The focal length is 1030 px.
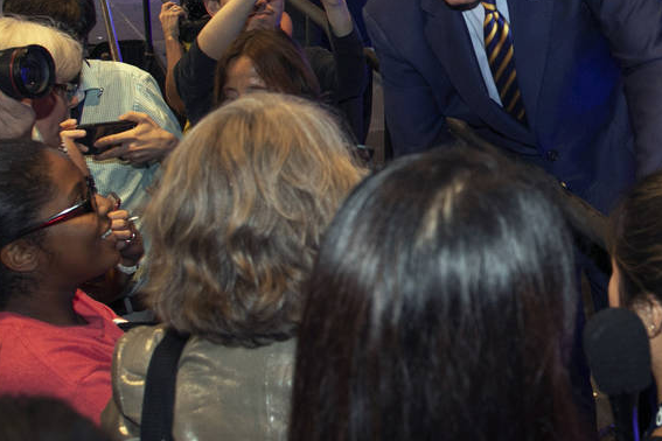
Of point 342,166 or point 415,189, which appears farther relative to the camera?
point 342,166

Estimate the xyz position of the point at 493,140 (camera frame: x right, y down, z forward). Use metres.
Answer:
(0.36, -0.18, 2.25)

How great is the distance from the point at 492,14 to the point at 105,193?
1.10 m

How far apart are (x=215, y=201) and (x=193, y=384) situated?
0.23 metres

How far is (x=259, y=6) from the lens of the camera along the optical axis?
302 cm

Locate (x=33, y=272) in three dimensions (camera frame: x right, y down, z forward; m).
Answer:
(-0.49, 0.09, 1.78)

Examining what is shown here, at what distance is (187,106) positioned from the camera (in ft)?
9.34

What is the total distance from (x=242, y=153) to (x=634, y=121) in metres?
0.96

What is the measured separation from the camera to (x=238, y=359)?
4.33ft

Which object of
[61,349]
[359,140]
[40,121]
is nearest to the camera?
[61,349]

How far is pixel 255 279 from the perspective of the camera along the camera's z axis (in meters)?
1.32

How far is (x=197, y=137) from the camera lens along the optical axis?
1.41 m

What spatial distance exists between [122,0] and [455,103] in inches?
312

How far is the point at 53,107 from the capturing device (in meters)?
2.51

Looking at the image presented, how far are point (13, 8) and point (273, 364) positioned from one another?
2324 mm

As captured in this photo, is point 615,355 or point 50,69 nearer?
point 615,355

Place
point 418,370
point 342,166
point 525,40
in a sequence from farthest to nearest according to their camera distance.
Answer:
point 525,40 → point 342,166 → point 418,370

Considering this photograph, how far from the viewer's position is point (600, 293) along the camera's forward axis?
215 cm

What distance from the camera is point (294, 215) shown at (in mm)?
1334

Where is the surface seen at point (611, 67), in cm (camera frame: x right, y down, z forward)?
(60, -33, 214)

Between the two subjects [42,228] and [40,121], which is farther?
[40,121]

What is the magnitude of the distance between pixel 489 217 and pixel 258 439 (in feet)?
1.92

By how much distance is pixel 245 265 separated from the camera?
1328 mm
